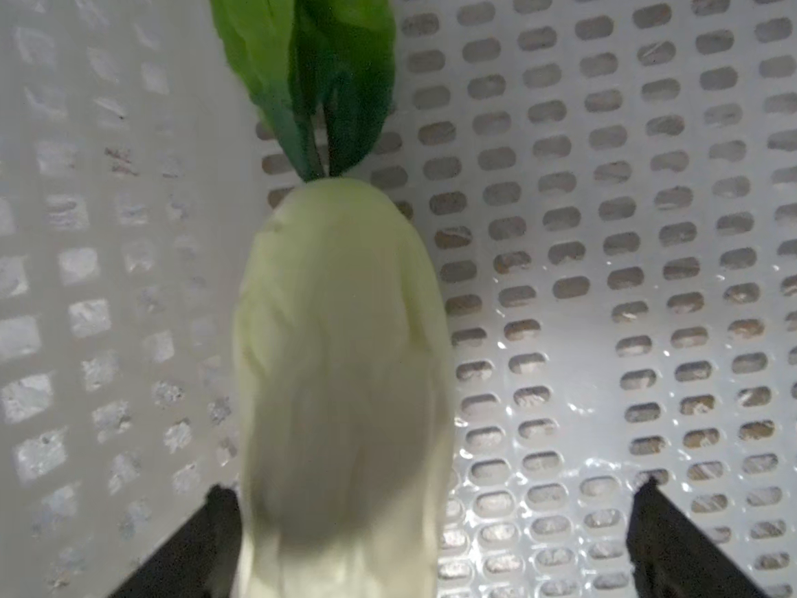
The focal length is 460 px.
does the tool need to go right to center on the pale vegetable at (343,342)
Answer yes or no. no
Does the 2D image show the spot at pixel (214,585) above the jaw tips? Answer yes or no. no
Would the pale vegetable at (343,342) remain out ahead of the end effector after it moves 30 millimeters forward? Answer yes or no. no
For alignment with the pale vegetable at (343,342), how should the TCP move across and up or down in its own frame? left 17 millimeters and up 31 millimeters
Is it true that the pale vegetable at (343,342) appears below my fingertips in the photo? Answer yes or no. no
